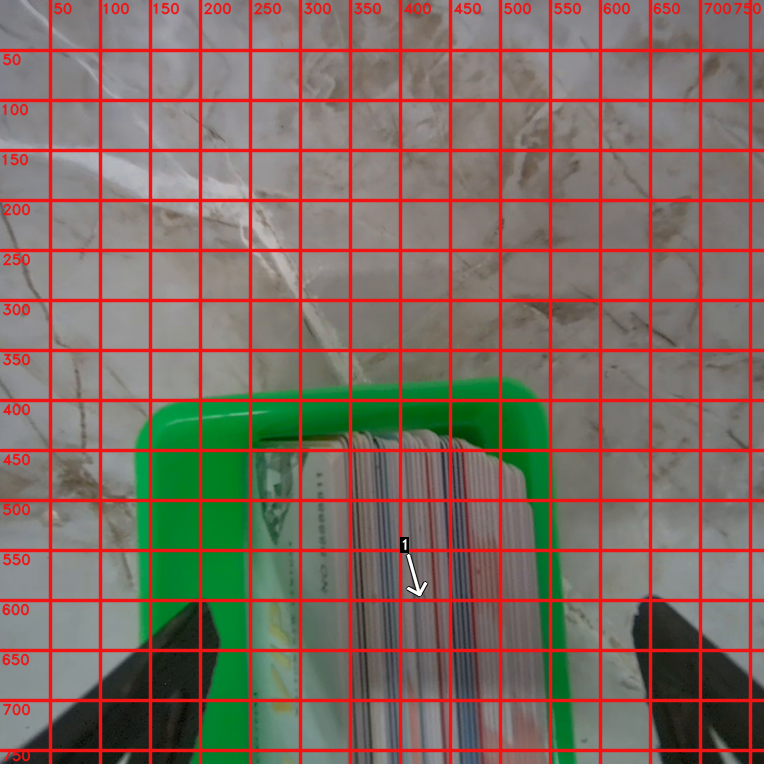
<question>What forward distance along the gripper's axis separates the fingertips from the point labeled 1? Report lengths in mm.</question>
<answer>5 millimetres.</answer>
